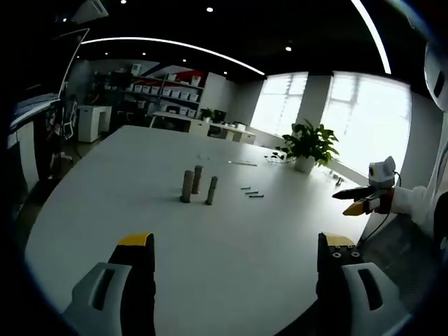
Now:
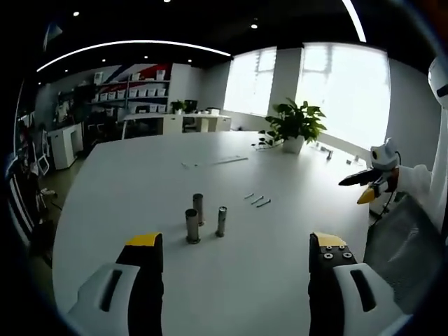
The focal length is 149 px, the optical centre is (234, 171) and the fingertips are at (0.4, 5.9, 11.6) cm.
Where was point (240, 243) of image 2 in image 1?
[227, 216]
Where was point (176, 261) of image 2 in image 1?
[165, 212]
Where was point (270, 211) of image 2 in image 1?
[261, 204]
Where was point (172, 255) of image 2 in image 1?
[163, 207]
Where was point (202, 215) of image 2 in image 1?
[198, 185]
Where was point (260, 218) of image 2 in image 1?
[250, 205]
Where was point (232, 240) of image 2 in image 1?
[220, 211]
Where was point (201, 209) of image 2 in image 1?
[199, 180]
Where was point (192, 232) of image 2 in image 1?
[185, 193]
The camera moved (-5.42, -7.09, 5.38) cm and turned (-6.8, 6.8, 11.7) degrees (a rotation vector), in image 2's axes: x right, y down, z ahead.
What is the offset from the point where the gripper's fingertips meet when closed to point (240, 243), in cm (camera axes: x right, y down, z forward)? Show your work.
Same point in image 1: (227, 216)
Lens distortion: too large to triangulate
Depth: about 24.8 cm
Right of the camera: about 1.1 cm
Down from the camera: about 13.1 cm
From the fingertips = (right, down, depth) - fingertips = (1.1, 13.1, 24.8) - (0.4, 5.9, 11.6) = (0.7, 7.2, 13.2) cm
Between the fingers? no
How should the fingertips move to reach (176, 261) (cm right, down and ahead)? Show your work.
Same point in image 1: (165, 212)
Lens distortion: too large to triangulate
Depth: about 19.0 cm
Right of the camera: about -9.2 cm
Down from the camera: about 14.2 cm
From the fingertips = (right, down, depth) - fingertips = (-9.2, 14.2, 19.0) - (0.4, 5.9, 11.6) = (-9.6, 8.3, 7.4) cm
Between the fingers? no
